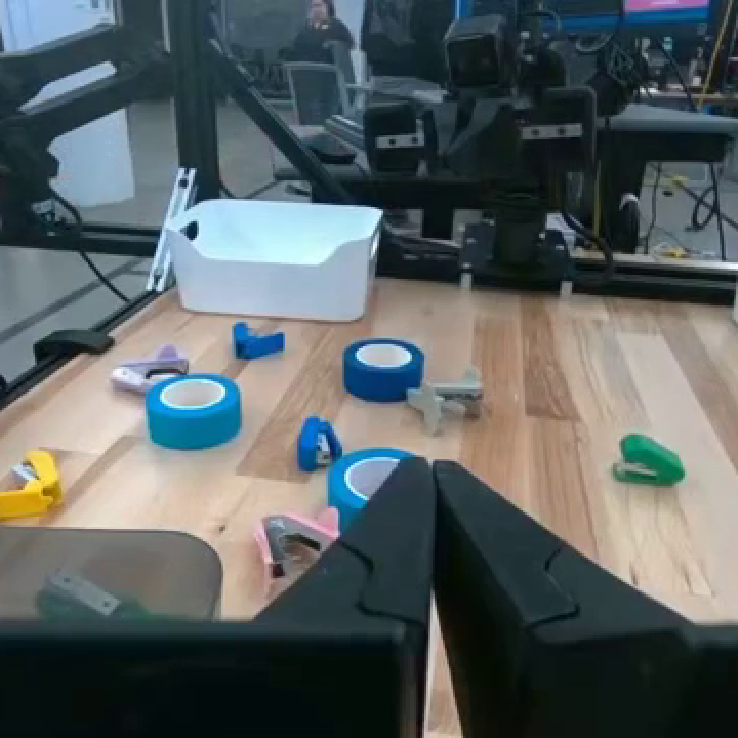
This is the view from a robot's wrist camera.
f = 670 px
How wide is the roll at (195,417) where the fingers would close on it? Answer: About 2.3in across.
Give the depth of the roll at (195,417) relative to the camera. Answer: 16.6in, roughly.
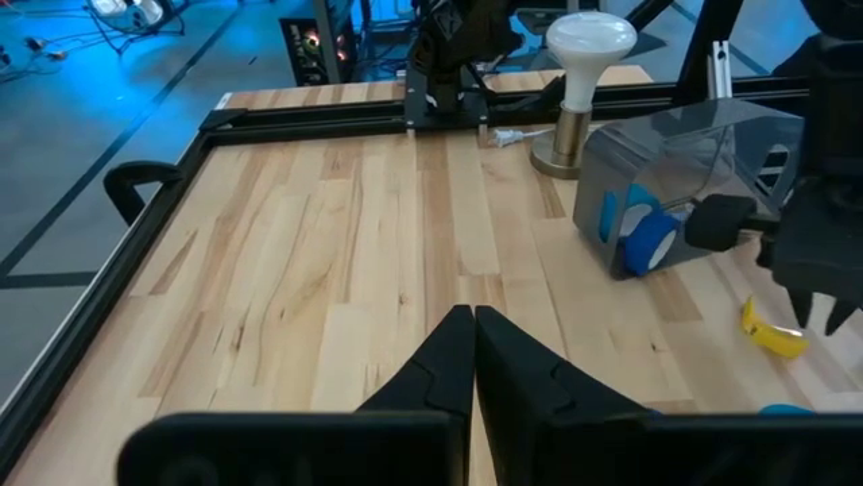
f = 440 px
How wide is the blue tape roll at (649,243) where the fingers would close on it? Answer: About 1.5in across.
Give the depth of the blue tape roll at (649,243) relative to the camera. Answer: 16.1in, roughly.
